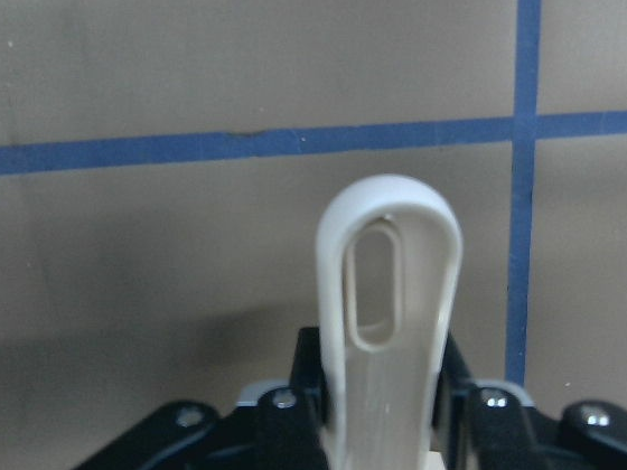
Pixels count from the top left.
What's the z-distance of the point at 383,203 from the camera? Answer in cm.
Looks like 12.3 cm.
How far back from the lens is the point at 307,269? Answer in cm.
It's about 20.5 cm away.
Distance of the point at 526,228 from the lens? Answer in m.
It's 0.212 m away.
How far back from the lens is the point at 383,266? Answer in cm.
Its depth is about 20.9 cm.
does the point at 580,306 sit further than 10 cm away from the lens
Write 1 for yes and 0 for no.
1
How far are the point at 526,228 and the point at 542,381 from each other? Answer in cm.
Around 7.1 cm, point to point.
